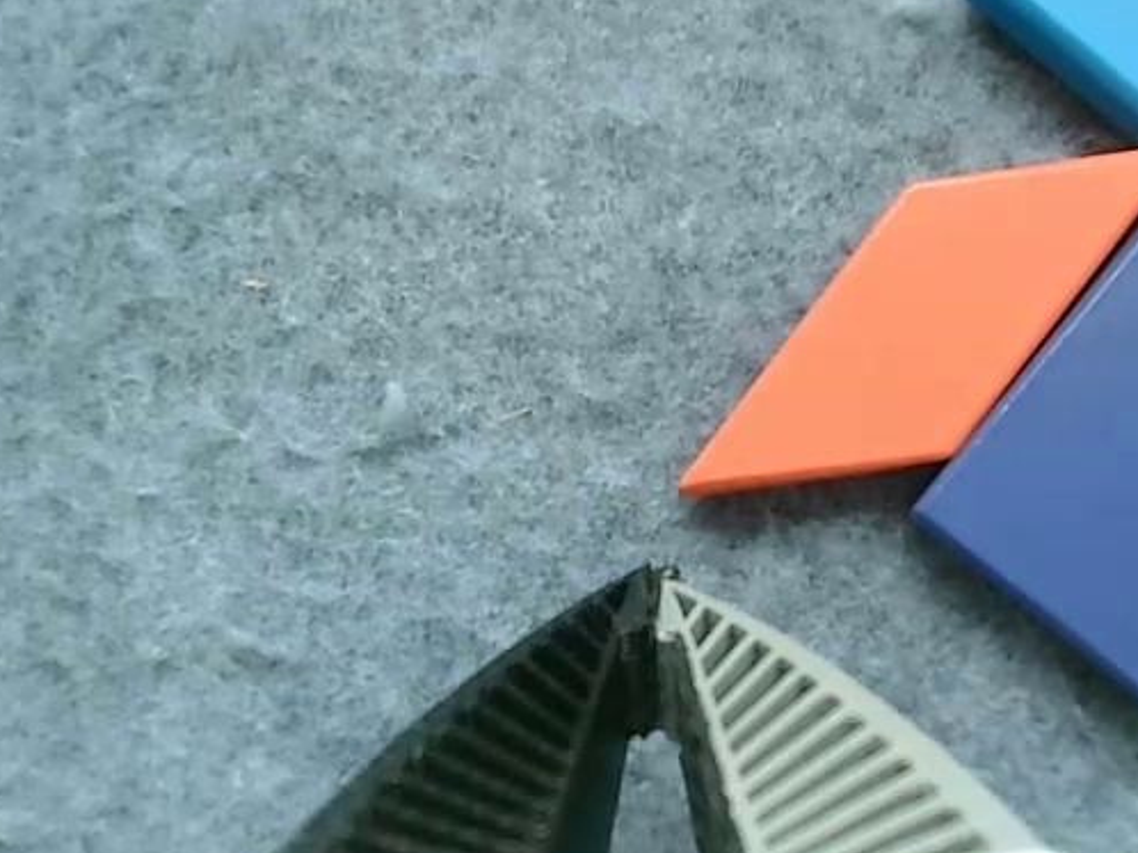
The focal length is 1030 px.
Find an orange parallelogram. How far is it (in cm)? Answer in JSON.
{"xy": [944, 332], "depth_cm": 12.6}
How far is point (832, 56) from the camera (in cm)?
14.0
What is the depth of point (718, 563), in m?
0.136
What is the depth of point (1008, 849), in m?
0.081
